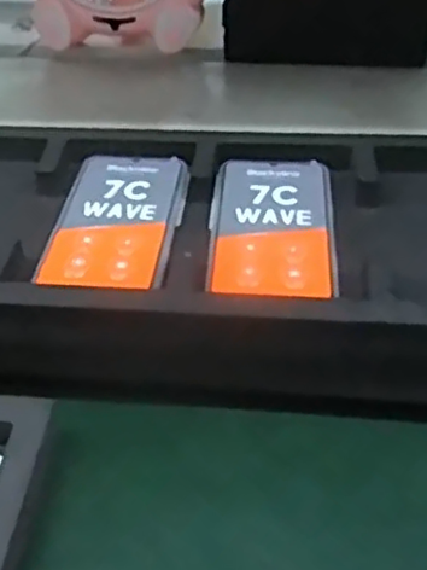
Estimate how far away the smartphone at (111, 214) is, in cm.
53.4
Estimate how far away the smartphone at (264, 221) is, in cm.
52.0
